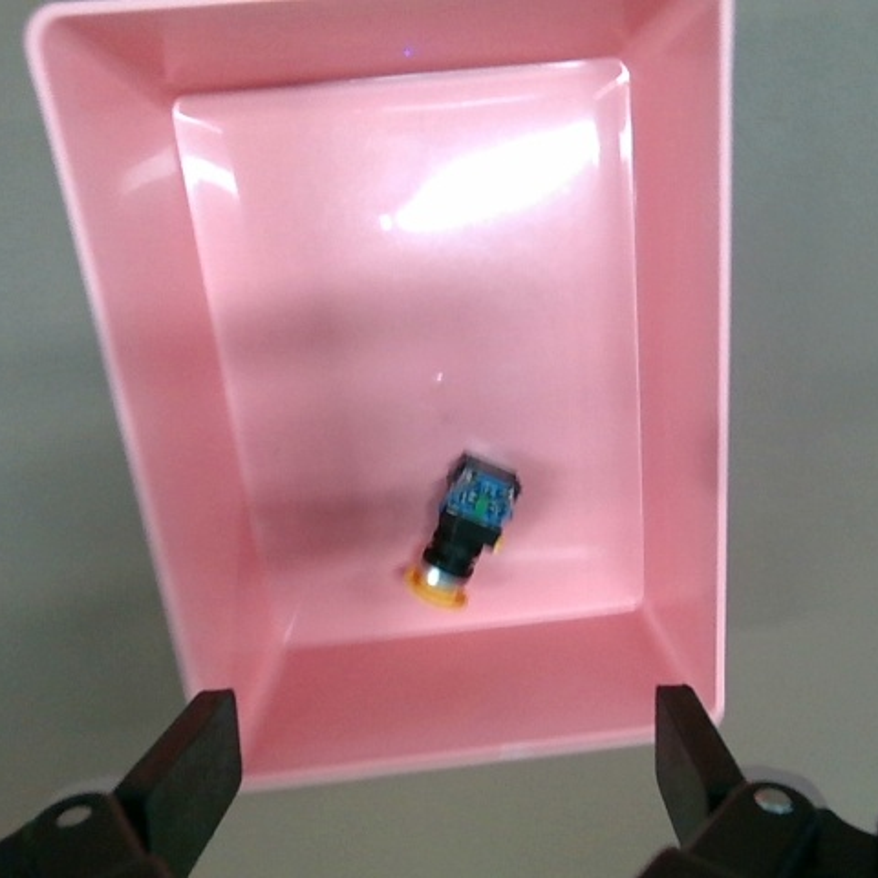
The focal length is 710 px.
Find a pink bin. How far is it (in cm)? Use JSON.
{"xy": [394, 236], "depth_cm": 35.0}
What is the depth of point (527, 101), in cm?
33.6
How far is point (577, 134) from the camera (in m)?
0.342
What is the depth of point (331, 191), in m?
0.342
